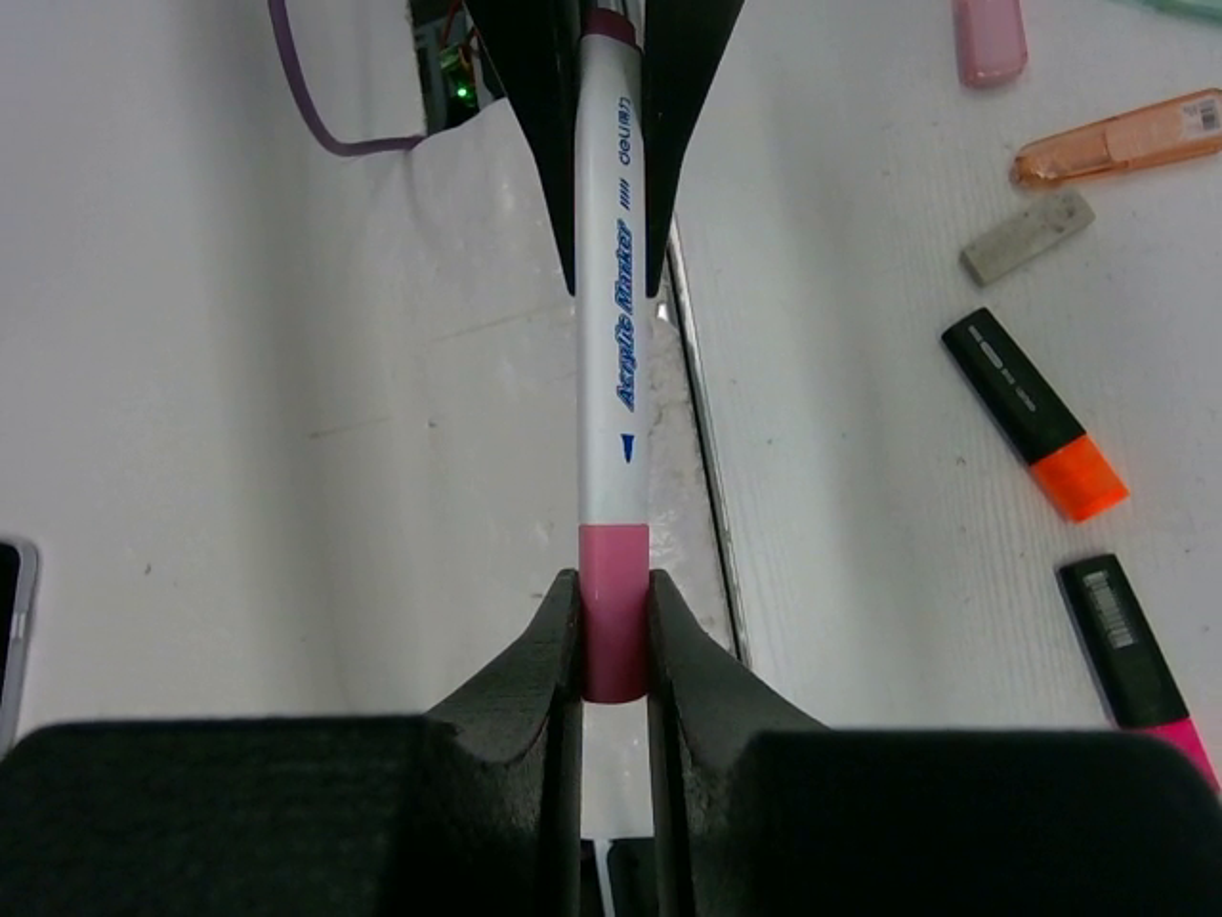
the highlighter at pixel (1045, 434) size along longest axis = 103mm
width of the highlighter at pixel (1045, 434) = 27mm
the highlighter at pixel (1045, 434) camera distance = 330mm
